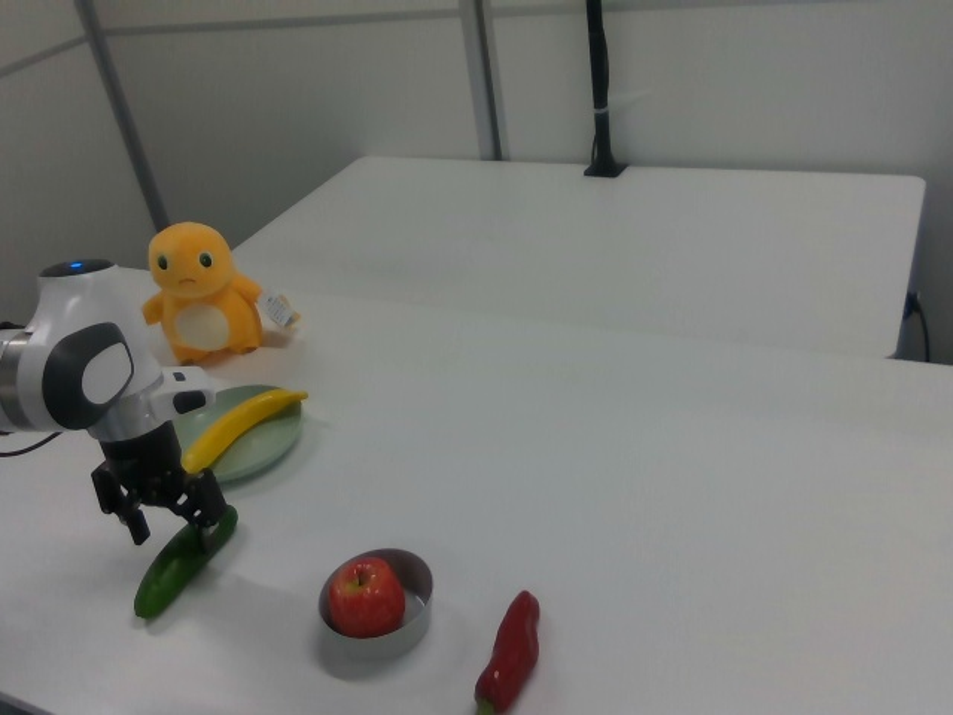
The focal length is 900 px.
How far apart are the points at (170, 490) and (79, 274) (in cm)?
26.1
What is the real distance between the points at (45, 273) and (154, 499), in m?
0.279
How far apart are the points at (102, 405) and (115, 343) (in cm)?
6.0
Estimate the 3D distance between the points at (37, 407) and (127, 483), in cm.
22.2
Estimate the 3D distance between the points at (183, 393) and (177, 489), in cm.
11.2
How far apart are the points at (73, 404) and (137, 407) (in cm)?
11.2
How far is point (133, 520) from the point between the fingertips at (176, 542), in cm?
5.5
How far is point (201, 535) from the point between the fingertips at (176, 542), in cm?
5.6
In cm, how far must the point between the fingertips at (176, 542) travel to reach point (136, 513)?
5.7
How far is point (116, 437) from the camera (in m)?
0.919
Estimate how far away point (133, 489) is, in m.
0.985
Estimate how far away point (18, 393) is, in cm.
79.2
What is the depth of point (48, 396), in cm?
78.9
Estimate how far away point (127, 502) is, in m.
1.003
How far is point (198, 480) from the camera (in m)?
0.966
